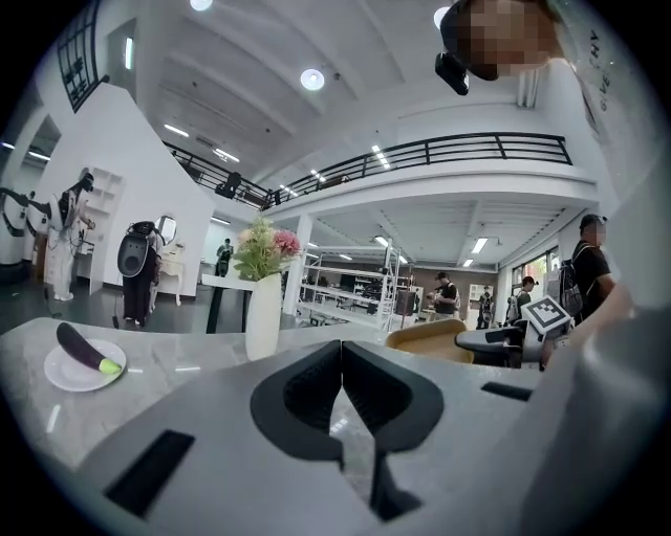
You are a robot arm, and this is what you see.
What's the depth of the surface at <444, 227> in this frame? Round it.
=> approximately 3.1 metres
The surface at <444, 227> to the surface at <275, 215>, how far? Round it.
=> approximately 4.3 metres
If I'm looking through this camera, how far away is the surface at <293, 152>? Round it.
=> approximately 4.7 metres
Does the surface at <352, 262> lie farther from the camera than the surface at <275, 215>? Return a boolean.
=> true
